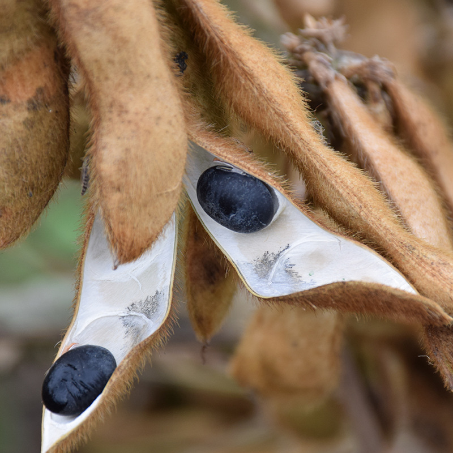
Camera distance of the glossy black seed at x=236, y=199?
3.0 in.
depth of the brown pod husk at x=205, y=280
3.4 in.
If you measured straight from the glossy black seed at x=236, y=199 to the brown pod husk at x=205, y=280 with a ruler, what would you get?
0.5 in.
